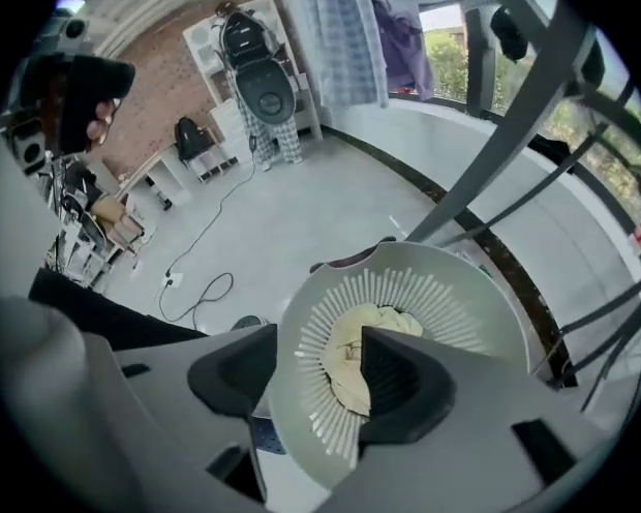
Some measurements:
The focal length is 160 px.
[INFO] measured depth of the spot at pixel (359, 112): 0.86 metres
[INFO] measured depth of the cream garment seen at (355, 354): 0.36 metres
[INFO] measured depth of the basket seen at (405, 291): 0.31 metres
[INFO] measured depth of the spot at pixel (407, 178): 0.76 metres
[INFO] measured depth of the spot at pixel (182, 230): 1.10 metres
